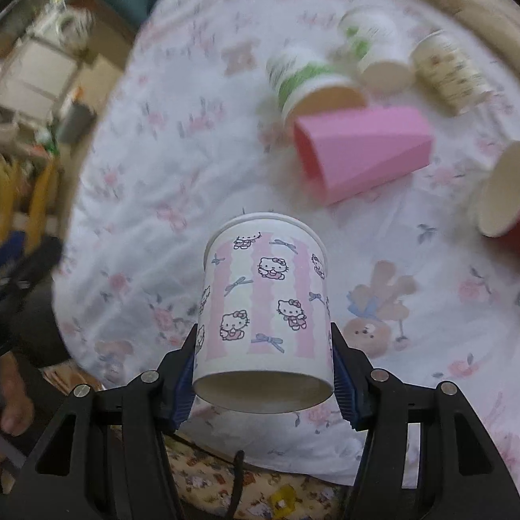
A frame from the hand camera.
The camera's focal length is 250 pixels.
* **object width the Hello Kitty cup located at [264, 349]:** 0.053 m.
